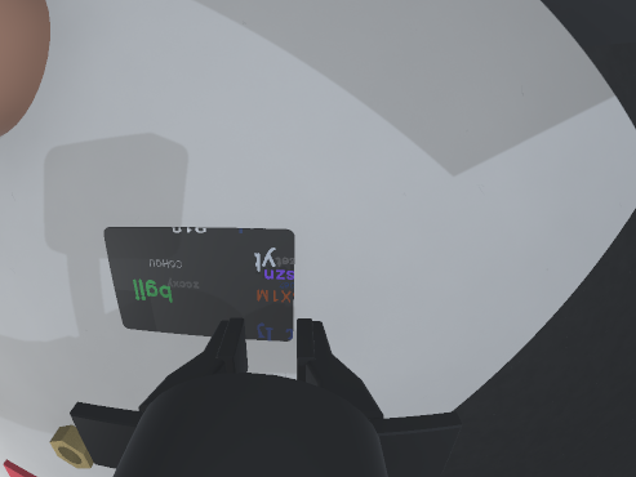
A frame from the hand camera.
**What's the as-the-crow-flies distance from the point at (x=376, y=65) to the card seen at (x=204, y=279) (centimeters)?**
11.1 cm

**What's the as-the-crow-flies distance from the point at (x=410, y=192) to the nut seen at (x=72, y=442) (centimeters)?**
26.4 cm

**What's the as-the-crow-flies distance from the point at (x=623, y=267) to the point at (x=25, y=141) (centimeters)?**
148.6 cm

